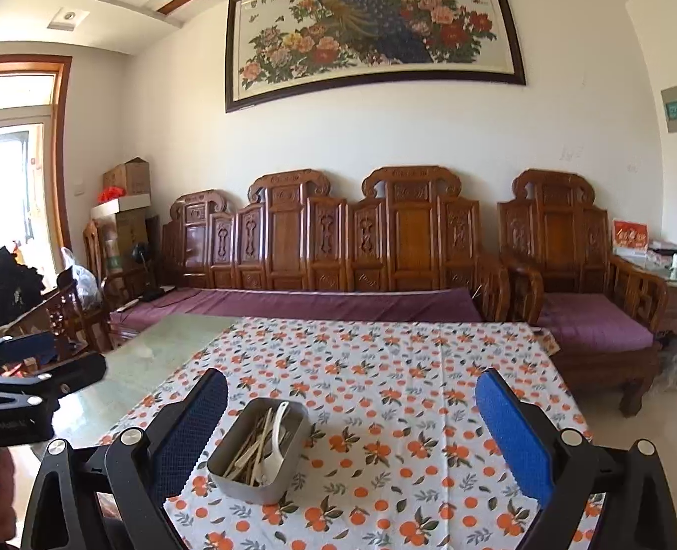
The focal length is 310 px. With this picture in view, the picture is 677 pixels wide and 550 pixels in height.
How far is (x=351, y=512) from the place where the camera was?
1.128 feet

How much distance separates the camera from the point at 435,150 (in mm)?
1471

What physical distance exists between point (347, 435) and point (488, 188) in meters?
1.427

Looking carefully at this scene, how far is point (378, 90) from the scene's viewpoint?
1463mm

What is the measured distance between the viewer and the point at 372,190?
1.584 metres

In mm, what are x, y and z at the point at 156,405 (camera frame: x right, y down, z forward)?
(-440, 305, 594)

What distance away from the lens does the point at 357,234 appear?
1.617m

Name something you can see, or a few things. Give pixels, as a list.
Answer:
- doorway (0, 191)

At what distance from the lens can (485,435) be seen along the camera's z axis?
45.2 centimetres

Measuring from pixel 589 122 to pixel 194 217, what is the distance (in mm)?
2569

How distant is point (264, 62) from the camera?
1549mm

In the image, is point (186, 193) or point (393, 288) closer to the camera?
point (393, 288)

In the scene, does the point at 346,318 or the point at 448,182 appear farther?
the point at 448,182

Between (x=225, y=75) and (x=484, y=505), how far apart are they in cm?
234.0

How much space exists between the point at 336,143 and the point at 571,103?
1410 mm

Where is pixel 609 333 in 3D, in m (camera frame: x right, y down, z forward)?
(1.029, 0.210, 0.815)

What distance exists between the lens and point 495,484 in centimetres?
34.4

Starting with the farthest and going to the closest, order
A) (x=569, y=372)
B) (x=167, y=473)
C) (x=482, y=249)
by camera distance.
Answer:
(x=482, y=249) → (x=569, y=372) → (x=167, y=473)
